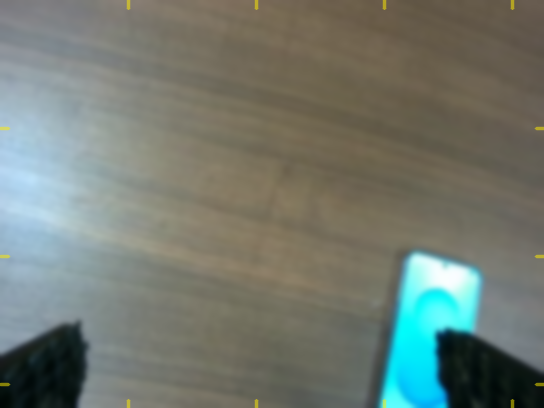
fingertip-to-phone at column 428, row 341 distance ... 0.26 m.
